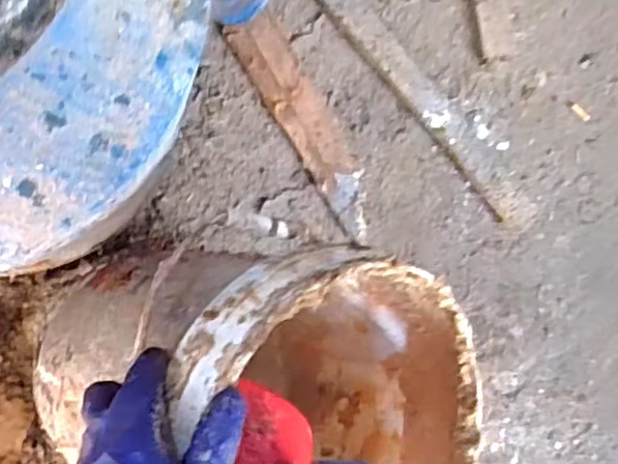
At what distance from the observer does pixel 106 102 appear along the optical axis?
1.098 ft

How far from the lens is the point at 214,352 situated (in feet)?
1.300

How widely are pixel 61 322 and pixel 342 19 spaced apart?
521mm

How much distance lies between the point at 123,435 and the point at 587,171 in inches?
31.74

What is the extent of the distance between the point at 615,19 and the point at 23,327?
0.928 m

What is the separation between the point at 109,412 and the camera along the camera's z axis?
0.372 m

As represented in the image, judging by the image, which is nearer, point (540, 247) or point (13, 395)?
point (13, 395)

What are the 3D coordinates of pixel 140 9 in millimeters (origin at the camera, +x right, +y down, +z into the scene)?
(-90, -118, 335)

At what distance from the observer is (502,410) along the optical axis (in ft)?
2.950

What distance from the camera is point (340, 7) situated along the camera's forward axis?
84.2cm

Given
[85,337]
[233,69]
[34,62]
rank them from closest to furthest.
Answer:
[34,62]
[85,337]
[233,69]

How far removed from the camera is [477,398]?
55.5cm

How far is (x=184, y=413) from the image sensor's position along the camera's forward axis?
383 millimetres

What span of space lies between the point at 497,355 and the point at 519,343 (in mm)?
37

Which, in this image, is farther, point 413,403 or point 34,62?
point 413,403

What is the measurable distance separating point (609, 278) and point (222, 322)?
2.382 ft

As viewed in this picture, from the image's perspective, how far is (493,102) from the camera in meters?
0.916

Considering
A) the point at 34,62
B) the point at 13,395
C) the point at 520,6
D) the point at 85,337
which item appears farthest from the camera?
the point at 520,6

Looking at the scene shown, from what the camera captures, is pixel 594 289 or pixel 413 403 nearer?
pixel 413 403

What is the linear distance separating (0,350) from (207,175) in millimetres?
336

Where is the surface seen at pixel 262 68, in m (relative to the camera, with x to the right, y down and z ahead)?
(-0.061, -0.209, 0.818)

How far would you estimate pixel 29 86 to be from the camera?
0.296 meters

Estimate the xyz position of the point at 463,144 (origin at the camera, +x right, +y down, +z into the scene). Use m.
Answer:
(0.207, -0.117, 0.880)
